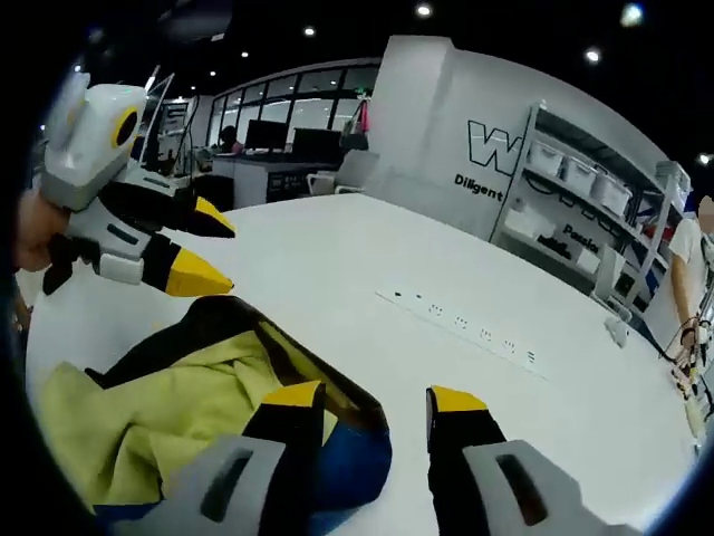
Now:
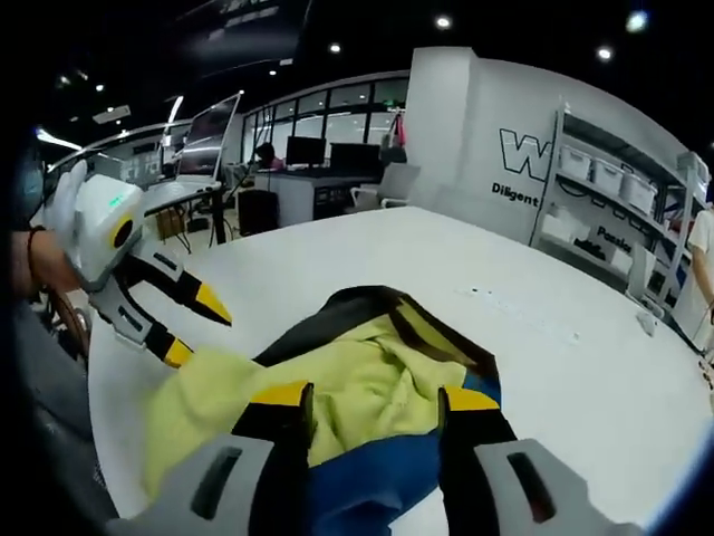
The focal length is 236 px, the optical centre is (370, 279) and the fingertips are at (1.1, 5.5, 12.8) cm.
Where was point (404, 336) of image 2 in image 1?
[274, 361]
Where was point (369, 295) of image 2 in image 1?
[226, 308]
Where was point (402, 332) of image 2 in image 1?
[272, 354]
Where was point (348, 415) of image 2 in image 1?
[169, 460]
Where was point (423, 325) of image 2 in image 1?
[293, 351]
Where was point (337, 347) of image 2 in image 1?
[172, 375]
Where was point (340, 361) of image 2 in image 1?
[178, 391]
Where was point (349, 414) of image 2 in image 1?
[172, 459]
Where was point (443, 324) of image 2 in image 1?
[314, 352]
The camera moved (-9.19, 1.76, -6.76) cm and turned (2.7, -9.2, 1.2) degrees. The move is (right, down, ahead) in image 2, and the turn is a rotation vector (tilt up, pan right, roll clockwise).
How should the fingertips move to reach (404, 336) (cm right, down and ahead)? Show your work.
In image 1: (274, 361)
Lens distortion: too large to triangulate
Depth by eye: about 26.7 cm
Right of the camera: about 3.9 cm
Down from the camera: about 6.6 cm
Offset = (right, down, depth) - fingertips = (3.9, 6.6, 26.7) - (1.1, 5.5, 12.8) = (2.8, 1.1, 13.9) cm
Between the fingers? no
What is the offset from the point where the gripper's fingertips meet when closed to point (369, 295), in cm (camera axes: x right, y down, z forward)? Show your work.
In image 1: (226, 308)
Lens distortion: too large to triangulate
Depth by eye: about 25.4 cm
Right of the camera = (x - centre x) * depth / focal length = (369 - 370) * 25.4 / 236 = -0.1 cm
Down from the camera = (y - centre y) * depth / focal length = (295 - 279) * 25.4 / 236 = 1.7 cm
Offset = (right, down, depth) - fingertips = (-0.1, 1.7, 25.4) - (1.1, 5.5, 12.8) = (-1.2, -3.8, 12.6) cm
Between the fingers? no
